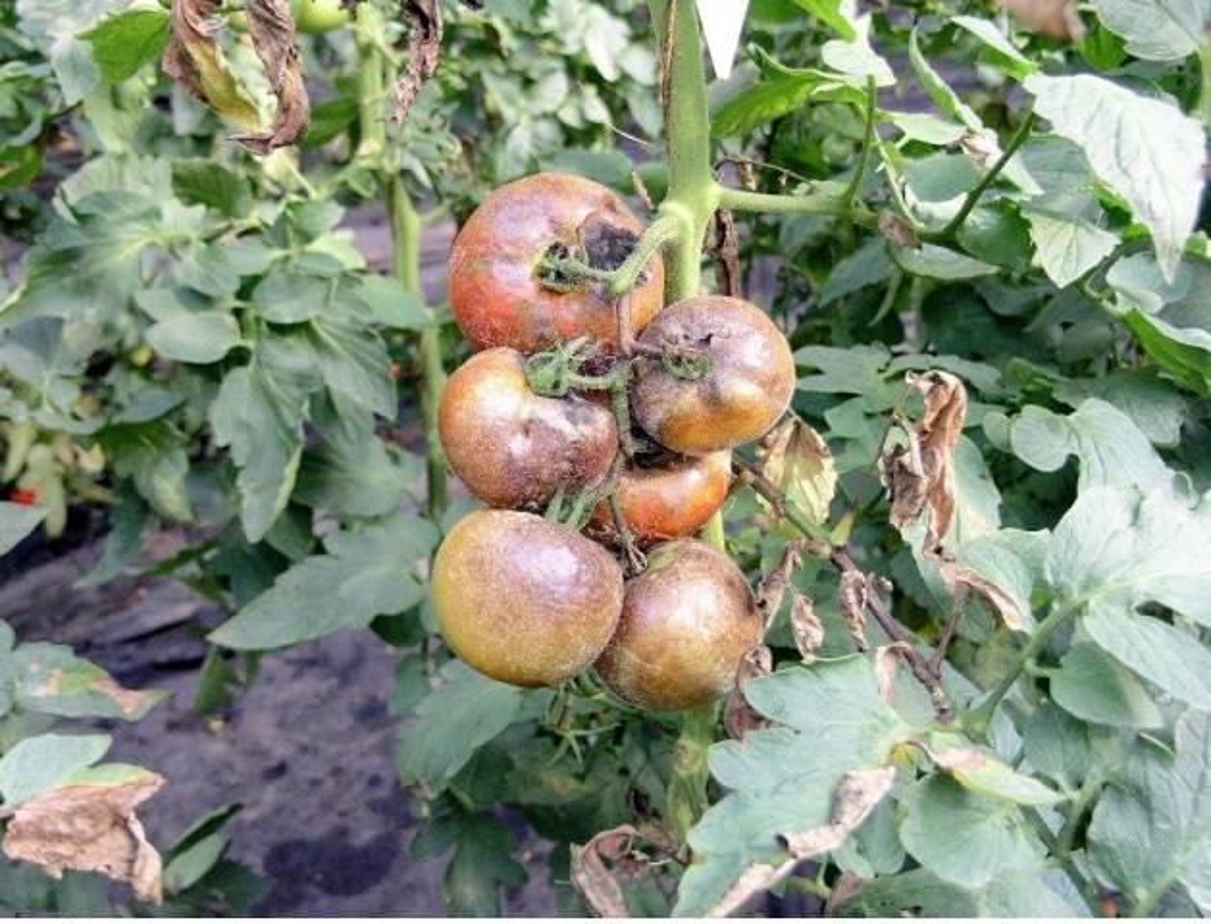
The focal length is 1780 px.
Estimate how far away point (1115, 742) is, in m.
0.627
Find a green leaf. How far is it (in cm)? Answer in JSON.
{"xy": [788, 770], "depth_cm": 56.5}
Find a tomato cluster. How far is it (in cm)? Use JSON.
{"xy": [595, 455], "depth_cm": 60.1}
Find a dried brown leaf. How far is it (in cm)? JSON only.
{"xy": [928, 459], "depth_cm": 64.0}
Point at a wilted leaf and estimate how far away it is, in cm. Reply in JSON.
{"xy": [815, 838], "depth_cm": 52.9}
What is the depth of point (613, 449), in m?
0.606
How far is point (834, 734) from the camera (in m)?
0.576
